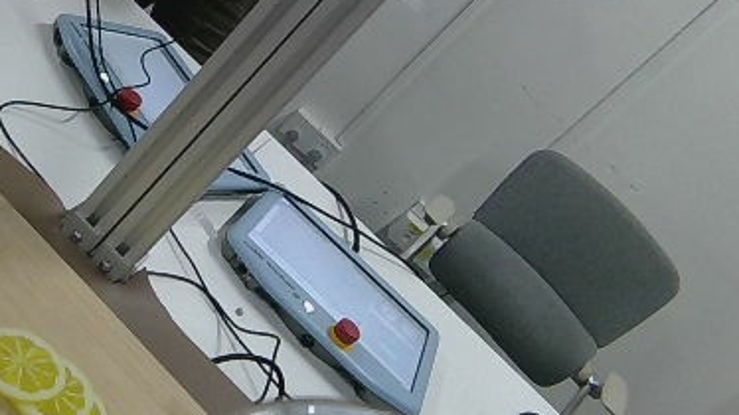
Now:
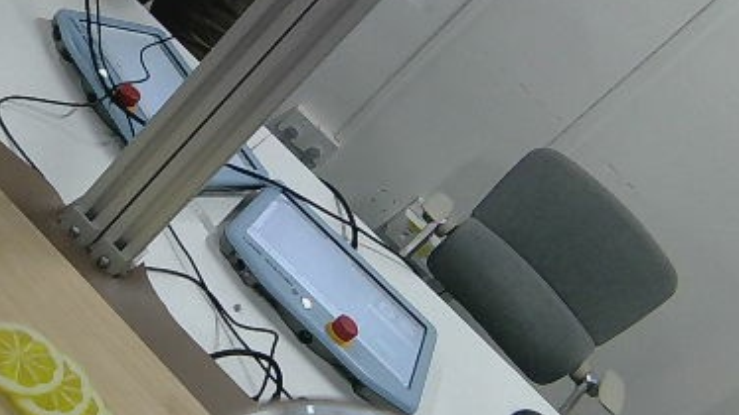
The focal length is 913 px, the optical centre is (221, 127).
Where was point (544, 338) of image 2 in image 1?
[546, 340]
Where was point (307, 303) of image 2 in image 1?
[309, 307]
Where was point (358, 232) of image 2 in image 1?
[360, 235]
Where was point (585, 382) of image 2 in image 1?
[588, 384]
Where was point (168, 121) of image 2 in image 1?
[171, 125]
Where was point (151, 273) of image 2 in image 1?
[152, 278]
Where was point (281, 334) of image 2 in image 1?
[283, 338]
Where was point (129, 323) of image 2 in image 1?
[131, 328]
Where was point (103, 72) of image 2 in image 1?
[104, 76]
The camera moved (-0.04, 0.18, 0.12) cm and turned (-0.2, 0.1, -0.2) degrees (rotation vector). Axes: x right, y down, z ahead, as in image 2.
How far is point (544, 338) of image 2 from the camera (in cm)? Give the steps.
Match in image 1: (546, 340)
Lens distortion: small
With the camera's turn undone = (546, 340) rotated by (0.2, -0.1, 0.2) degrees = (543, 338)
Shift in x = 543 − 544 = -1 px, too small to triangulate
Estimated depth ≈ 206.2 cm
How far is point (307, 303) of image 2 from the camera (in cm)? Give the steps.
Match in image 1: (309, 307)
Lens distortion: small
With the camera's turn undone = (309, 307) rotated by (0.2, -0.1, 0.2) degrees = (307, 304)
Shift in y = 304 − 303 = 1 px, too small to triangulate
Estimated depth ≈ 104.1 cm
